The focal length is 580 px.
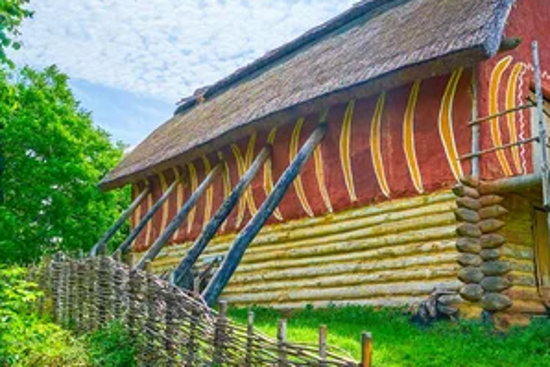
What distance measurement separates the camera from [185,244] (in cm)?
1682

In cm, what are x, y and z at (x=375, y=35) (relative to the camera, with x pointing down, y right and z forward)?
(-304, 211, 1215)

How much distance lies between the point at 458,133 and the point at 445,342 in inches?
147

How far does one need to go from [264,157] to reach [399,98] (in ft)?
11.8

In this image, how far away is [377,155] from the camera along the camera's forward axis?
432 inches

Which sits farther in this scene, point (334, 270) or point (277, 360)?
point (334, 270)

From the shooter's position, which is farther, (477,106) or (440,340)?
(477,106)

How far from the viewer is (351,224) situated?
36.9 feet

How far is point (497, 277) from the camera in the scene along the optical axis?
910 cm

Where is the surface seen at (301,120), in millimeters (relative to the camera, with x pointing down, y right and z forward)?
(-1343, 619, 12802)

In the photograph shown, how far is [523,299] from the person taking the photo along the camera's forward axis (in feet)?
31.3

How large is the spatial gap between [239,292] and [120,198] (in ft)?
55.0

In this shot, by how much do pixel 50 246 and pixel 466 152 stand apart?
19211 millimetres

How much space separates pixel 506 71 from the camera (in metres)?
10.5

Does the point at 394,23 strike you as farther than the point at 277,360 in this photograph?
Yes

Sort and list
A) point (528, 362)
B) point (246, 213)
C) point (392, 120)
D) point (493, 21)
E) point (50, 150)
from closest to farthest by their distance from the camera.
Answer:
point (528, 362) → point (493, 21) → point (392, 120) → point (246, 213) → point (50, 150)

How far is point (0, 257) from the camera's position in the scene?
2348cm

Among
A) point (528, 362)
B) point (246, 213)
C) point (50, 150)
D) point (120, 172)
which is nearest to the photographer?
point (528, 362)

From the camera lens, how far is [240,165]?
1454 cm

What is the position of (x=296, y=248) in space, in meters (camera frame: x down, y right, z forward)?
(1.39, 0.48, 12.43)

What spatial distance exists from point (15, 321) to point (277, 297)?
18.9ft

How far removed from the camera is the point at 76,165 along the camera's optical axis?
24585mm

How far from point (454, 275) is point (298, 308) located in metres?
3.78
